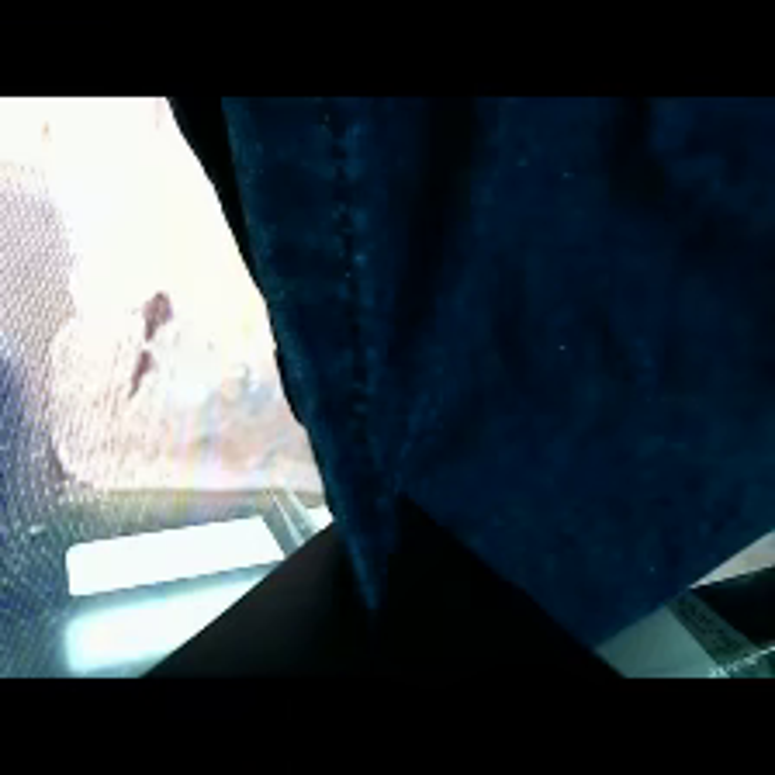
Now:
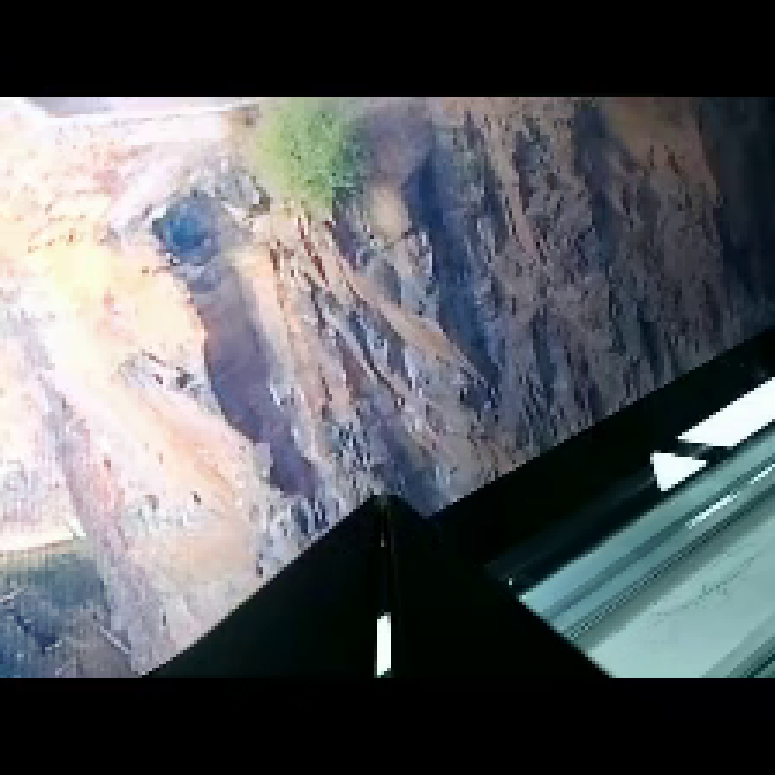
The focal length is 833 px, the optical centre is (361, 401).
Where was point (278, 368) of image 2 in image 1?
out of view
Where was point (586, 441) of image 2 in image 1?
out of view
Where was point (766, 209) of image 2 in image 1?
out of view
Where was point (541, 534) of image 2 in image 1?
out of view
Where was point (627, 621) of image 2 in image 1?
out of view
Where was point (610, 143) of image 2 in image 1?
out of view
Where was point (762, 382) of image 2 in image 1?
out of view
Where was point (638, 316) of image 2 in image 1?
out of view
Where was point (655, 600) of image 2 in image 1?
out of view
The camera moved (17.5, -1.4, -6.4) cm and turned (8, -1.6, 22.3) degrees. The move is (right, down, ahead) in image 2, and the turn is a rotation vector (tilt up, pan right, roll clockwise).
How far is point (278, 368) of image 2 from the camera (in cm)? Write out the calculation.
Same point in image 1: out of view, so can't triangulate
Depth ~ 32.3 cm
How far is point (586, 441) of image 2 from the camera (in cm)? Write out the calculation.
Same point in image 1: out of view, so can't triangulate
Depth ~ 40.7 cm
